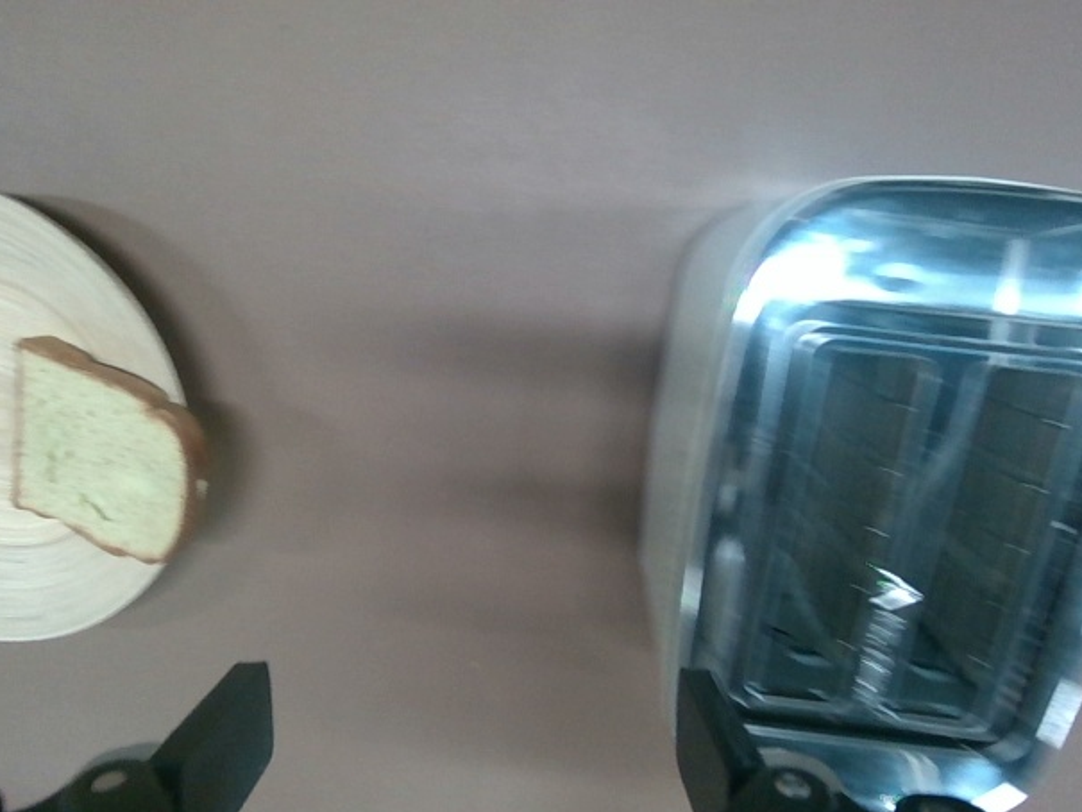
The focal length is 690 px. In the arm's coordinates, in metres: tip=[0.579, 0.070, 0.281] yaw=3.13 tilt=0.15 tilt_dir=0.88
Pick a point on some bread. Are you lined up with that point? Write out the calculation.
Bread: pixel (111, 455)
Where the gripper would land: (547, 424)
Error right in the picture ≈ -0.264 m
Error up in the picture ≈ -0.012 m
Picture right, in the arm's axes = (cos(yaw), sin(yaw)) = (cos(3.13), sin(3.13)) = (-1.000, 0.012)
Picture up, in the arm's axes = (-sin(yaw), cos(yaw)) = (-0.012, -1.000)
Move = error right * picture right + error up * picture up = -0.264 * (-1.000, 0.012) + (-0.012) * (-0.012, -1.000) = (0.264, 0.009) m
New position = tip + move = (0.579, 0.070) + (0.264, 0.009) = (0.843, 0.079) m
Length of the move = sqrt(0.264^2 + 0.009^2) = 0.264 m
Lined up (within 0.02 m)? 0.264 >= 0.02, so no
